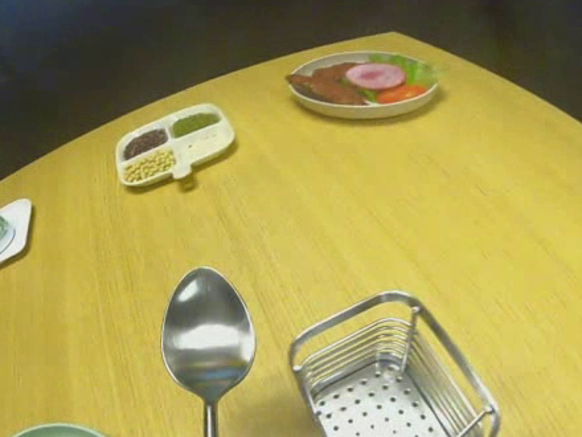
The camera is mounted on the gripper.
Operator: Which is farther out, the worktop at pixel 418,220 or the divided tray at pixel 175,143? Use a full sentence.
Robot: Comparing the divided tray at pixel 175,143 and the worktop at pixel 418,220, the more distant object is the divided tray.
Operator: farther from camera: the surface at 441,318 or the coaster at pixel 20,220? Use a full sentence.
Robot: Between the surface at 441,318 and the coaster at pixel 20,220, the greater distance from the camera belongs to the coaster at pixel 20,220.
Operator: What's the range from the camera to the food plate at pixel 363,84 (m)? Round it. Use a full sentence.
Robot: From where the picture was taken, the food plate at pixel 363,84 is about 0.65 m away.
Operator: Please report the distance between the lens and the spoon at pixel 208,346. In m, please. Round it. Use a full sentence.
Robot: The spoon at pixel 208,346 is at a depth of 0.17 m.
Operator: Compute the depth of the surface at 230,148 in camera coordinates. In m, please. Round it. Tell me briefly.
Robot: The surface at 230,148 is at a depth of 0.63 m.
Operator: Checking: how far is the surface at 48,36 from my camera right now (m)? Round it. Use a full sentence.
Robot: The picture puts the surface at 48,36 at a depth of 0.69 m.
